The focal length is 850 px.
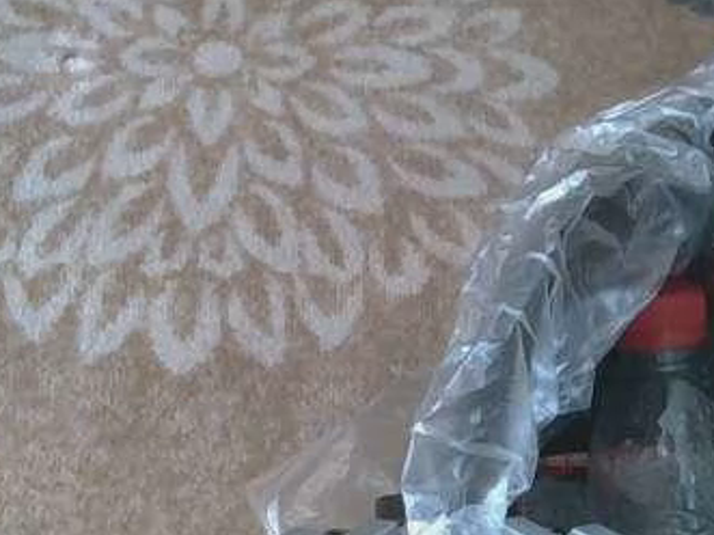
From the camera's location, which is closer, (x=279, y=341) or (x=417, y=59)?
(x=279, y=341)

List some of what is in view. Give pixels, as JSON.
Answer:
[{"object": "red-capped bottle", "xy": [678, 400]}]

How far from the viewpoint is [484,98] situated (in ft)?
1.884

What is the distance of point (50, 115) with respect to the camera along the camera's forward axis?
0.546 metres

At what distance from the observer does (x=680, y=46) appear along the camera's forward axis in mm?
608

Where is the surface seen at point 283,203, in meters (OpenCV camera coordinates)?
(-0.044, -0.038, 0.525)

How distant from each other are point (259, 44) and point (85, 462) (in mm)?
298

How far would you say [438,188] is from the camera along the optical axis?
0.538 meters

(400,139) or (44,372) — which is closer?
(44,372)

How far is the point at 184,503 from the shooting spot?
43.7 cm

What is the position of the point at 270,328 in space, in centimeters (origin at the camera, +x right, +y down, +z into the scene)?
(-4.9, 3.5, 48.6)

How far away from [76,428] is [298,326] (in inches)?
5.18

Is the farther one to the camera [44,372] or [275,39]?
[275,39]

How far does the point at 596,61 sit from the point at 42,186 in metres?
0.377

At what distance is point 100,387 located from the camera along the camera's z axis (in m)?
0.464

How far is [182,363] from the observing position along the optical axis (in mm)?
473

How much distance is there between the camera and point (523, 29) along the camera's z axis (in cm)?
60.6

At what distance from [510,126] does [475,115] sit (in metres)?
0.024
